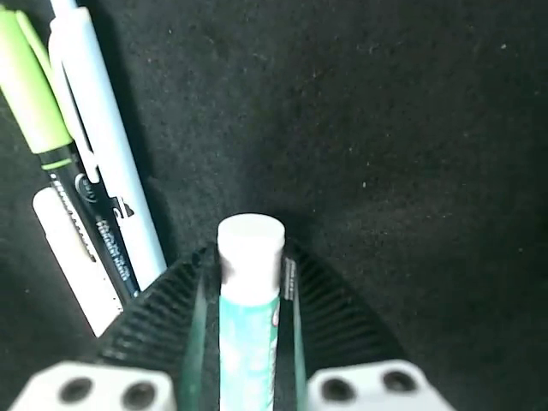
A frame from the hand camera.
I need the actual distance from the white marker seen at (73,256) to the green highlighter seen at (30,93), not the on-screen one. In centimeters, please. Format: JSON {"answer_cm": 5.8}
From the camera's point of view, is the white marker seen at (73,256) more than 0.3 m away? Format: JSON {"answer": false}
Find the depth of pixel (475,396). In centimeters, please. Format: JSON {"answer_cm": 17.3}
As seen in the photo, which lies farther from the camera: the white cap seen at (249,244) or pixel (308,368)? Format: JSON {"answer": "white cap seen at (249,244)"}
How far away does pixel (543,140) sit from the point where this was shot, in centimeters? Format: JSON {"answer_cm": 12.1}
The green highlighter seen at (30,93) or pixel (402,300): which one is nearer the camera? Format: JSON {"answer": "green highlighter seen at (30,93)"}
